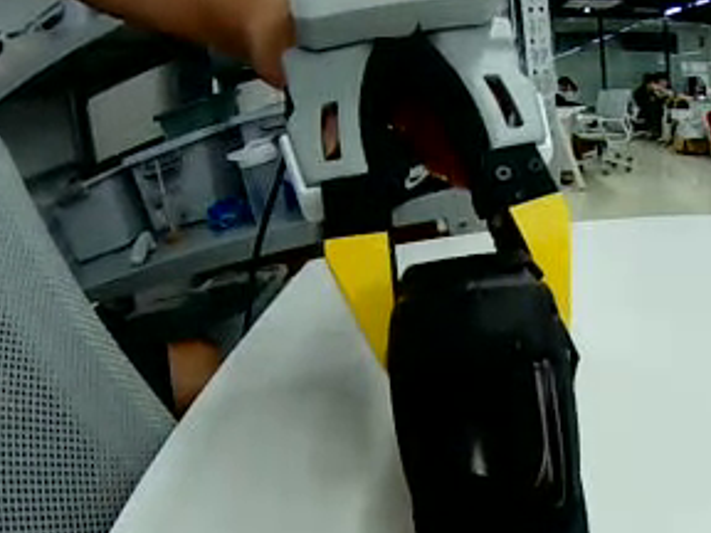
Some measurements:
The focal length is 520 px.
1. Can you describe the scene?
A gripper with yellow-tipped jaws holds a black object over a white tabletop. Shelves with bins and other items are on the left, and part of a person's arm is visible at the top. In the background on the right, people sit at desks in a large room.
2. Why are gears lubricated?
Lubrication reduces friction and wear between the gear teeth.
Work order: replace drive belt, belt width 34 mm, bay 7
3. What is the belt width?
34 mm
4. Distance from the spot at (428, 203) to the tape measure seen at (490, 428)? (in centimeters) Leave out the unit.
87.6
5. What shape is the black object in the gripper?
Long, with rounded corners
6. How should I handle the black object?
Grip it firmly by its sides and don't drop it
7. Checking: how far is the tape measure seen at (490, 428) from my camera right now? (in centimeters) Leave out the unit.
10.8
